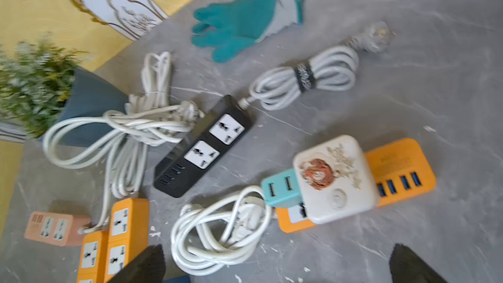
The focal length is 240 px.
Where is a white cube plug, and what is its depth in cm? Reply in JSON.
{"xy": [333, 179], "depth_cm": 20.1}
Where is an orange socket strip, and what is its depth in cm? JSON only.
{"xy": [401, 172], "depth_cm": 22.7}
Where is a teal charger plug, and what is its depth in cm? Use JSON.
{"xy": [280, 189], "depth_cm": 23.2}
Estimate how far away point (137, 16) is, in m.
0.573
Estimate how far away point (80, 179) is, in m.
0.505
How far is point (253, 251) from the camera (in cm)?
29.4
